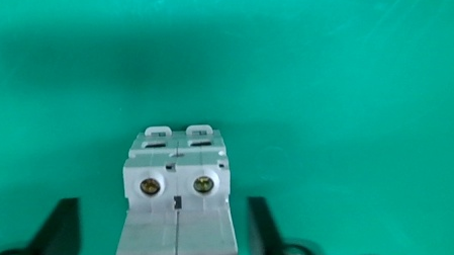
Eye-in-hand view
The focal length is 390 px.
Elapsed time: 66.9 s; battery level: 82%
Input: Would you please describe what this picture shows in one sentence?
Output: A white circuit breaker sits on a shiny green surface, with the dark, blurry jaws of a gripper on either side near the bottom.
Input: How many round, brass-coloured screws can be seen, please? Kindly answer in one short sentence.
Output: There are two round screws visible.
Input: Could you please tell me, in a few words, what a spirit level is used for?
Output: Checking whether surfaces are level
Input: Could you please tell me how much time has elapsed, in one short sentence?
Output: The elapsed time is 66.9 seconds.
Input: How much must you move, and which ways, to put your fingers on the spot near (287, 28)?
Output: right by 52 mm, up by 77 mm, forward by 6 mm
Input: how far are the fingertips from the breaker near (176, 231)?
Output: 46 mm
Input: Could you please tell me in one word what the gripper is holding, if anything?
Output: Nothing
